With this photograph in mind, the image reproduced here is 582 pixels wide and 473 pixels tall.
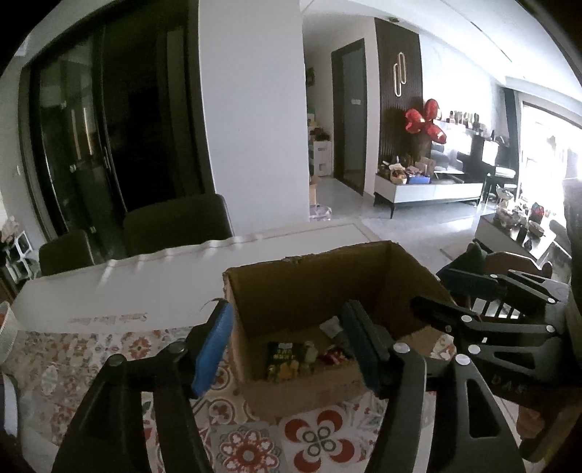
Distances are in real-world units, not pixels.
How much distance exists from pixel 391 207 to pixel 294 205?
4.214 feet

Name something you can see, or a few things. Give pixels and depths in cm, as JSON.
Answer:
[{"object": "patterned mat", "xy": [320, 437], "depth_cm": 20.5}]

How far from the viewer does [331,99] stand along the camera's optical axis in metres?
2.850

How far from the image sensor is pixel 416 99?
1.855 metres

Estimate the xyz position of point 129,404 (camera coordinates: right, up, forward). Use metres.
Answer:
(-0.055, -0.054, 0.048)

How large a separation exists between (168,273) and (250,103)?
1.029 meters

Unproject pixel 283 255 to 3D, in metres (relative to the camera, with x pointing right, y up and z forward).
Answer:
(-0.012, -0.020, 0.537)

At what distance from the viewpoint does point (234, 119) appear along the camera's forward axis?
3.534 ft

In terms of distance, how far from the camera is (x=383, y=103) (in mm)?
1875

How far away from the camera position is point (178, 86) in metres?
0.963

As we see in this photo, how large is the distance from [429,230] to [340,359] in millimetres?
2250

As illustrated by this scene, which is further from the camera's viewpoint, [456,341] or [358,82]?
[358,82]

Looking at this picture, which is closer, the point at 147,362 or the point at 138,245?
the point at 147,362

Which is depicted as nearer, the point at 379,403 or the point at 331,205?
the point at 379,403

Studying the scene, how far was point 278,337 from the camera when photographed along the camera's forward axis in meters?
0.334

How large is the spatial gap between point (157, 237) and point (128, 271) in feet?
0.479

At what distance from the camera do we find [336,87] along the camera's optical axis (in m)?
2.662

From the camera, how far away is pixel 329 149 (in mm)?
3286
